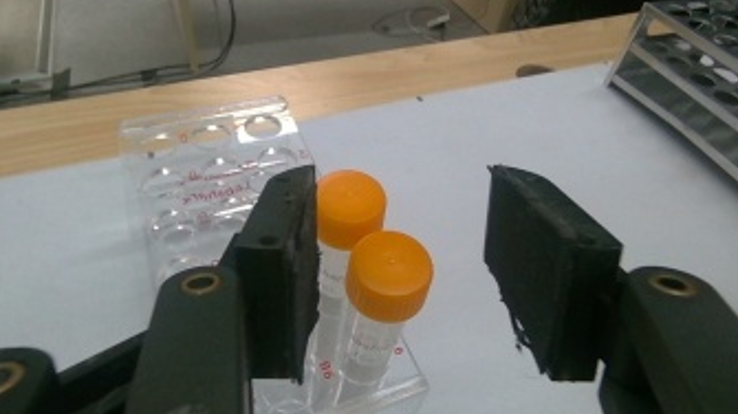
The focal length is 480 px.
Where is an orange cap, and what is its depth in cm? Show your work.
Pixel: (388, 280)
Opposite edges: (377, 320), (399, 235)
Size in the image = √((399 - 377)² + (320 - 235)²) = 88 px
Real size ≈ 2.2 cm
Depth = focal length · real size / size in the image = 480 · 2.2 / 88 = 12.0 cm
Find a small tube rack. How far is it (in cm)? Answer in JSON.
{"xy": [706, 71], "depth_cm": 34.9}
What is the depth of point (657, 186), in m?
0.329
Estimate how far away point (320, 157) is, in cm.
31.7
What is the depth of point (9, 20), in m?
1.649
